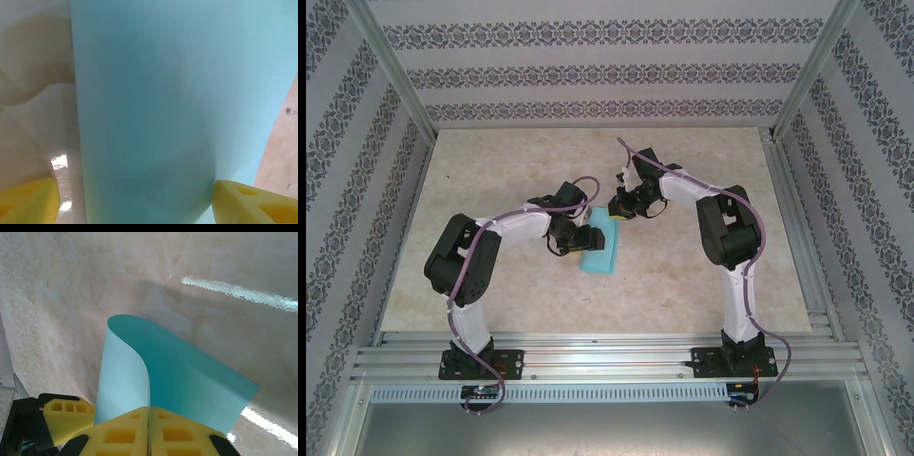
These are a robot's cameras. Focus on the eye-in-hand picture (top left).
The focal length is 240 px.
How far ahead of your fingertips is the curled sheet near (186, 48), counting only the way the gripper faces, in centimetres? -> About 3.3 cm
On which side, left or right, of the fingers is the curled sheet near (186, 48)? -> Right
